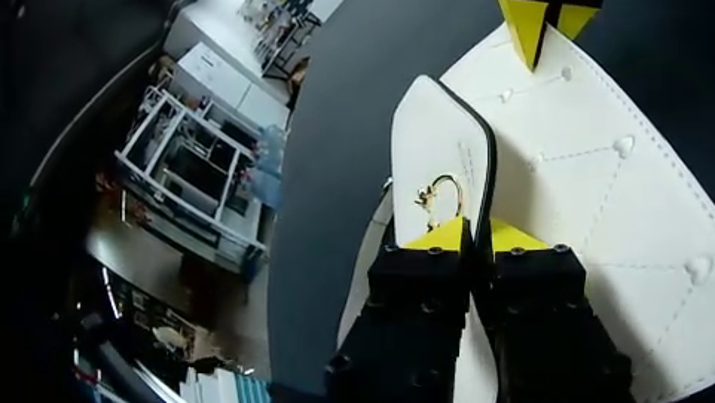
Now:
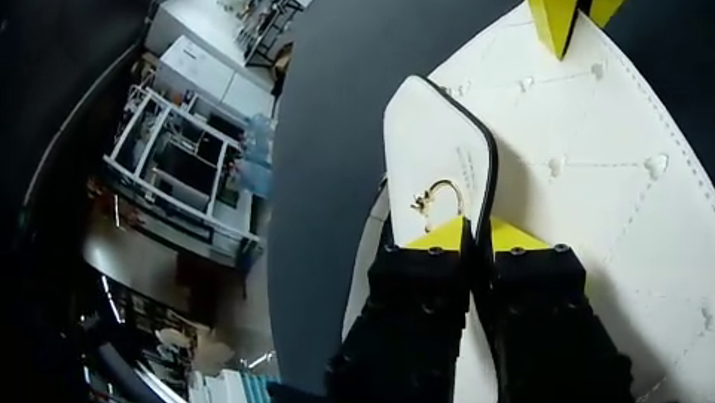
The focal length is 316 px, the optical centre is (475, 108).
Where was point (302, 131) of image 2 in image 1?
[313, 139]
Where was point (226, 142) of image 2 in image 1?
[239, 150]
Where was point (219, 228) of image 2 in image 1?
[226, 233]
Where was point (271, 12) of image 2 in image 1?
[290, 25]
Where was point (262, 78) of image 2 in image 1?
[278, 89]
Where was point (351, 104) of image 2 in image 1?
[360, 115]
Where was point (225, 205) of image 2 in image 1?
[233, 212]
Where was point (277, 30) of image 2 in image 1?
[295, 44]
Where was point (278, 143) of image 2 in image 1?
[289, 151]
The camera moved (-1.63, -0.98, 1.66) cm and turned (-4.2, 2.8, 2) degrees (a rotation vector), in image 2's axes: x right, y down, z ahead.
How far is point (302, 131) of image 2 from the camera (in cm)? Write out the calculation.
Same point in image 1: (313, 139)
Lens distortion: too large to triangulate
Estimated depth ≈ 45.7 cm
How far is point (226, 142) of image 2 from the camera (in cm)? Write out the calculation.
Same point in image 1: (239, 150)
Lens distortion: too large to triangulate
Estimated depth ≈ 308.2 cm
